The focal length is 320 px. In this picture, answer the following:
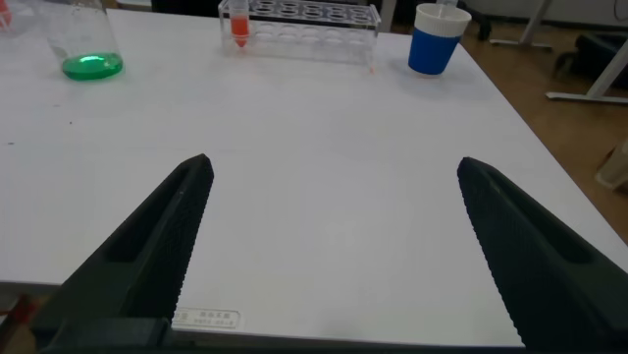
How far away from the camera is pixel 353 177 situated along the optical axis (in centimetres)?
32.5

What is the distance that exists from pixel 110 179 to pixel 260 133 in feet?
0.516

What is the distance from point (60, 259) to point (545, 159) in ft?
1.605

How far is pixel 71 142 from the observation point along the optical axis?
0.330 m

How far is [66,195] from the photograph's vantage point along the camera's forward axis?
11.01 inches

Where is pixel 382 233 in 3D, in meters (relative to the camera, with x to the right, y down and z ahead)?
(0.061, 0.046, 0.277)

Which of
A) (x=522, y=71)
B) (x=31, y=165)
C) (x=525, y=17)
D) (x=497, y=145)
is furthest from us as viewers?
(x=525, y=17)

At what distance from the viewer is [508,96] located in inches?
79.78

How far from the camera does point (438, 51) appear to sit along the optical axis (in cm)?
46.8

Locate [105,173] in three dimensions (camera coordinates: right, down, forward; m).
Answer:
(-0.197, -0.007, 0.302)

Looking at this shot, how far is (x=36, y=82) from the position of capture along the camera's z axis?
1.341 ft

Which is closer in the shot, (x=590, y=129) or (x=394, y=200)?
(x=394, y=200)

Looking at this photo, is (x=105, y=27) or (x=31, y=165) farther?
(x=105, y=27)

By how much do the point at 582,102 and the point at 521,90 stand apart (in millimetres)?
378

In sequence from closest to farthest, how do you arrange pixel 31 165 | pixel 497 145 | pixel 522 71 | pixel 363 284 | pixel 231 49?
pixel 363 284 → pixel 31 165 → pixel 497 145 → pixel 231 49 → pixel 522 71

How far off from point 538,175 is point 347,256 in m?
0.250

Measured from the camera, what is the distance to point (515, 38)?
2.819 meters

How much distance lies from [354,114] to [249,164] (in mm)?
161

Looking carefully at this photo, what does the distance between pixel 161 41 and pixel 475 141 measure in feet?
1.661

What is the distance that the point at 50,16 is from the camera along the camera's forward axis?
1.196ft

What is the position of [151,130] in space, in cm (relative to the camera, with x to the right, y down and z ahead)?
(-17.9, -5.6, 35.5)

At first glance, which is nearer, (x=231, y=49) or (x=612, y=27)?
(x=231, y=49)

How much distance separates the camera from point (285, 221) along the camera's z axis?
27.9 centimetres
